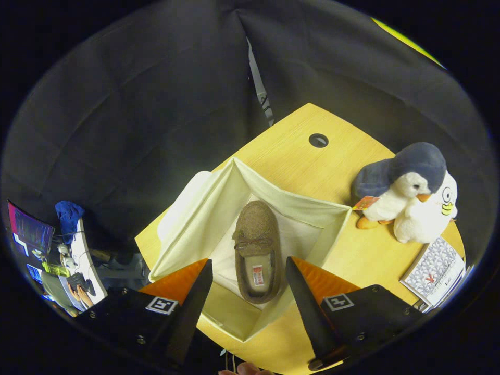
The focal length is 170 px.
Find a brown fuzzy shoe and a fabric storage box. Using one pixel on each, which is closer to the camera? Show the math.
Brown fuzzy shoe: pixel (255, 236), depth ≈ 31.4 cm
Fabric storage box: pixel (195, 228), depth ≈ 24.8 cm
Compare the depths: 24.8 < 31.4
Closer to the camera: fabric storage box
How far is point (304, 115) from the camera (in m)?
0.488
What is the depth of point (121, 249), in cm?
91.1
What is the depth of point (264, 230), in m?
0.317
